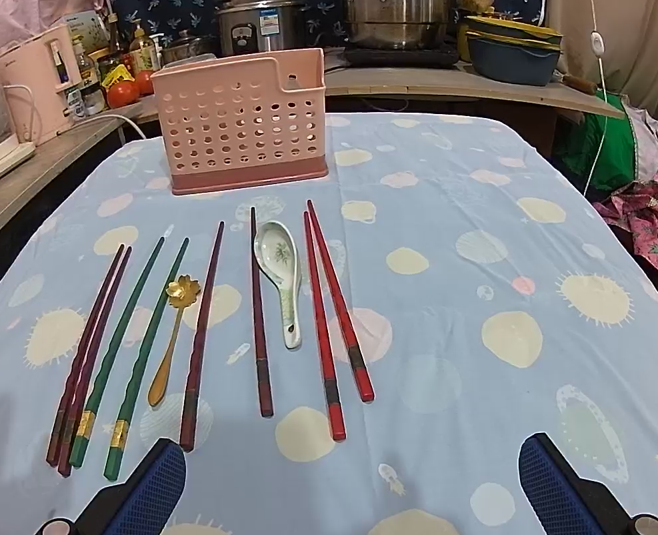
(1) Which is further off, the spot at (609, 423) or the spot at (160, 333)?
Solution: the spot at (160, 333)
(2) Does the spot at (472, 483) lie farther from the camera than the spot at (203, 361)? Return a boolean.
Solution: false
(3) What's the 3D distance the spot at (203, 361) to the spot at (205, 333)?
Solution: 2.6 centimeters
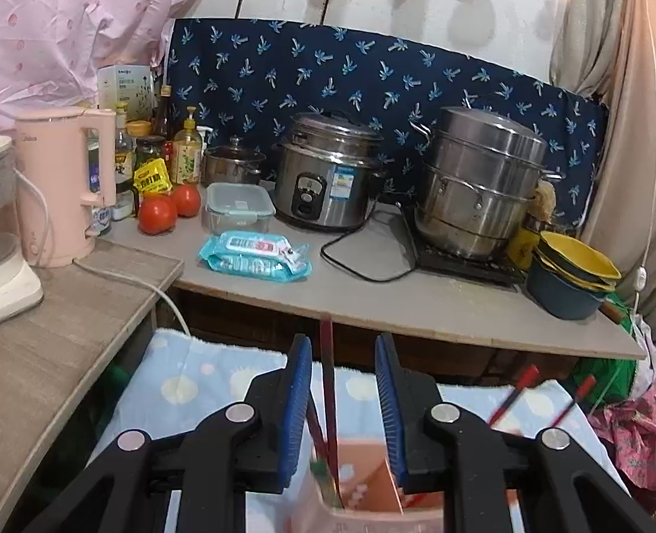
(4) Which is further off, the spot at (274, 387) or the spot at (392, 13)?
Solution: the spot at (392, 13)
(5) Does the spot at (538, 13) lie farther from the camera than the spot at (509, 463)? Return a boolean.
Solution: true
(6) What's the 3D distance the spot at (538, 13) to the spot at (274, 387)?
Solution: 141.5 centimeters
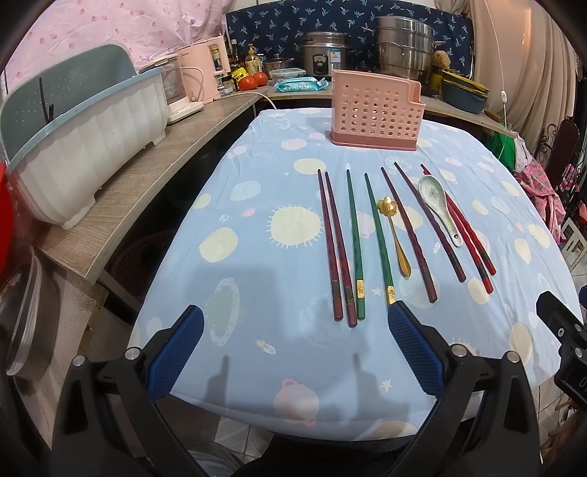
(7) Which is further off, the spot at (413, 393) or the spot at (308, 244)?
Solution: the spot at (308, 244)
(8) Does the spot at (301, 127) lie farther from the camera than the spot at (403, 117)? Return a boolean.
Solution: true
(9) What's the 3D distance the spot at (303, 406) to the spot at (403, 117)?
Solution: 46.7 centimeters
